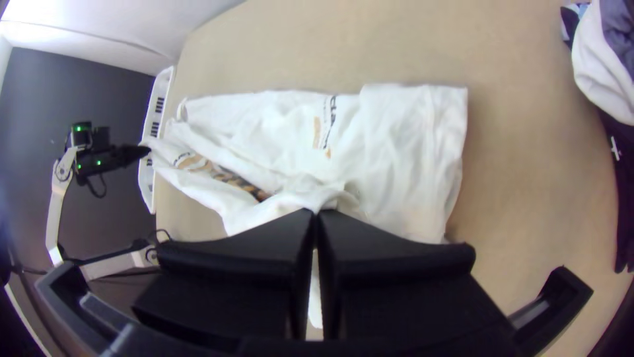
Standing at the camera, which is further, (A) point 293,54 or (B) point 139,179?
(B) point 139,179

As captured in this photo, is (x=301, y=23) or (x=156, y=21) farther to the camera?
(x=156, y=21)

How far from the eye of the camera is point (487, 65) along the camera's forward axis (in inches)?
6.78

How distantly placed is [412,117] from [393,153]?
3.5 centimetres

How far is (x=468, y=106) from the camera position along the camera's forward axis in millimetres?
185

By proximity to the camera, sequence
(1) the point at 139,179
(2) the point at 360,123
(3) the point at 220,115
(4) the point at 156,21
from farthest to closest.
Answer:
(1) the point at 139,179 → (4) the point at 156,21 → (3) the point at 220,115 → (2) the point at 360,123

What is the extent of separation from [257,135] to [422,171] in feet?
0.737

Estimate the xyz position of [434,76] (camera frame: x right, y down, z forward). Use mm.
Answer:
(122, -79, 206)

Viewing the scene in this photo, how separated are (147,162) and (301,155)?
3.463ft

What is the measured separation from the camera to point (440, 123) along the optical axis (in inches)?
6.59

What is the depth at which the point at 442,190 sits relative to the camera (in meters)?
0.161

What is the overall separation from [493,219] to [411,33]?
219mm

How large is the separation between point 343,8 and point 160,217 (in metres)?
0.803

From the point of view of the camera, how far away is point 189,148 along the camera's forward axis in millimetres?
408

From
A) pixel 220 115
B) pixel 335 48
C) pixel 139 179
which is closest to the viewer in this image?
pixel 335 48

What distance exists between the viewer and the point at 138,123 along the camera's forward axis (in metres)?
1.242

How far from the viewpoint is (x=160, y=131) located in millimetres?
634

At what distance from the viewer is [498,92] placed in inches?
6.53

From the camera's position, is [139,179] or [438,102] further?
[139,179]

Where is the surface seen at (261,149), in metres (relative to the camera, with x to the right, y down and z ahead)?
(-0.078, -0.003, 0.307)

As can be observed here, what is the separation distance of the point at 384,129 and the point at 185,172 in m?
0.345

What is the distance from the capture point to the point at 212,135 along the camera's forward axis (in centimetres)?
40.2

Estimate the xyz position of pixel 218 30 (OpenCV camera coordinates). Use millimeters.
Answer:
(-257, -312, 486)
